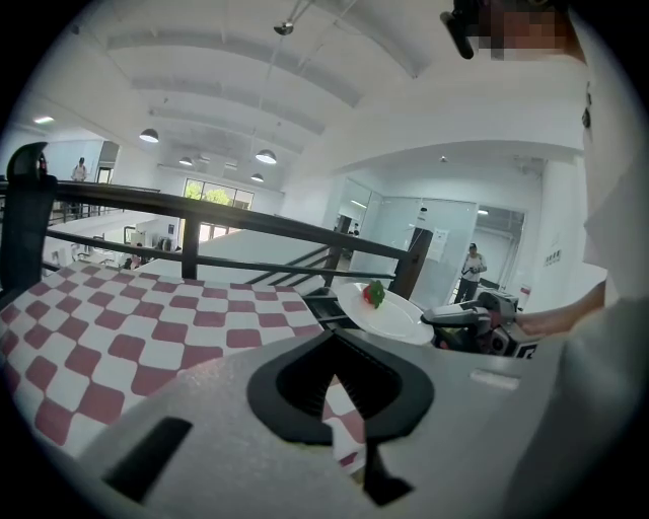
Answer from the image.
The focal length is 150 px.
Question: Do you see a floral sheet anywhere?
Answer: nope

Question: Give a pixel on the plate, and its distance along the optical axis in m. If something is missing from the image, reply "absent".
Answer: (381,311), 0.22 m

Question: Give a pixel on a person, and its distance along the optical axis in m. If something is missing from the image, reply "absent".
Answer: (471,270), 2.92 m

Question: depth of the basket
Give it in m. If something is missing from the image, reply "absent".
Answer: absent

